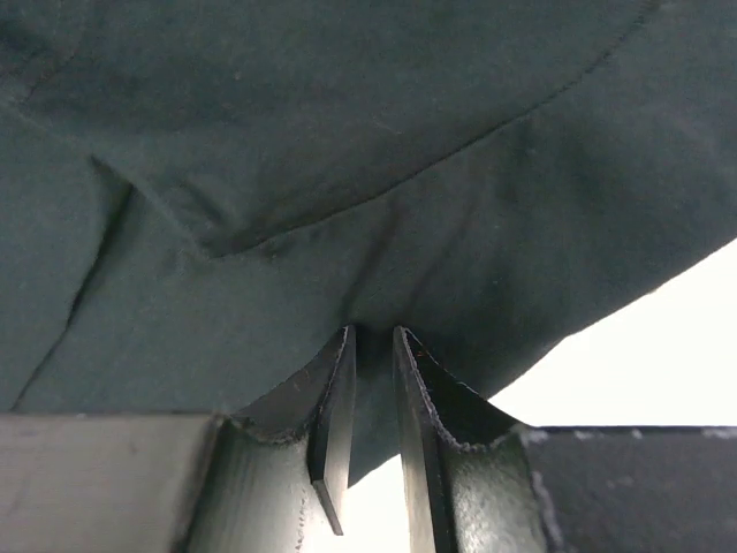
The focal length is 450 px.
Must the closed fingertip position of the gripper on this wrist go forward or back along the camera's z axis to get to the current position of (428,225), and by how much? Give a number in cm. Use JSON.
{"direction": "back", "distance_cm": 2.1}

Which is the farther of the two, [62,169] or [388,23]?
[62,169]

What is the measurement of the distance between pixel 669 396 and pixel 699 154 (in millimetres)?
79

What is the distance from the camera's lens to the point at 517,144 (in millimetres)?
119

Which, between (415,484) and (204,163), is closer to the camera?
(415,484)

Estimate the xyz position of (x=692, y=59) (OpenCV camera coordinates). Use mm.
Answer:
(74, -52, 105)

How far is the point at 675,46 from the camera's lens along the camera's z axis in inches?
4.13

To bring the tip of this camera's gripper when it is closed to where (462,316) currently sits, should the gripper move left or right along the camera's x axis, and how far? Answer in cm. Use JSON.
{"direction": "right", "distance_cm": 2.7}

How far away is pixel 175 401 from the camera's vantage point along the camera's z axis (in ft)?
0.519

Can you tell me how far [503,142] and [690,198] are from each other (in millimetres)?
48

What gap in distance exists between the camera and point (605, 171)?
0.115m

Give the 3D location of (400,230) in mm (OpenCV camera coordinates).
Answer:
(6, -15, 130)

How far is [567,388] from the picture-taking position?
0.495ft

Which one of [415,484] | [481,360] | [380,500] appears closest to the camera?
[415,484]

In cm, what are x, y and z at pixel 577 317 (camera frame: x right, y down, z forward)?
(5.7, 1.0, 12.8)

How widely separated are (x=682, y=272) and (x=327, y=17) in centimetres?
11.2

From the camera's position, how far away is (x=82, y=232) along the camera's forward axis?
14.6 centimetres

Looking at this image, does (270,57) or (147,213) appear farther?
(147,213)

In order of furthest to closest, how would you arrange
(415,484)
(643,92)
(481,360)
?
(481,360) → (643,92) → (415,484)

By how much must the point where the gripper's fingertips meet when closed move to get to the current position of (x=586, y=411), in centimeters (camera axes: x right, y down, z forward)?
(7.3, 2.6, 0.5)

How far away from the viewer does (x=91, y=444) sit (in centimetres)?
3.3

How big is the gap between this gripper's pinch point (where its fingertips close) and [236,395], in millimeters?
51

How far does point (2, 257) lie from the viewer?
0.499 ft

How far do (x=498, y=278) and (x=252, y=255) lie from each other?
7.5cm

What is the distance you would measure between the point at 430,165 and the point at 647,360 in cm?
9.2

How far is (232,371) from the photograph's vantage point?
0.152m

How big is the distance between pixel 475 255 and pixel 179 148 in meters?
0.087
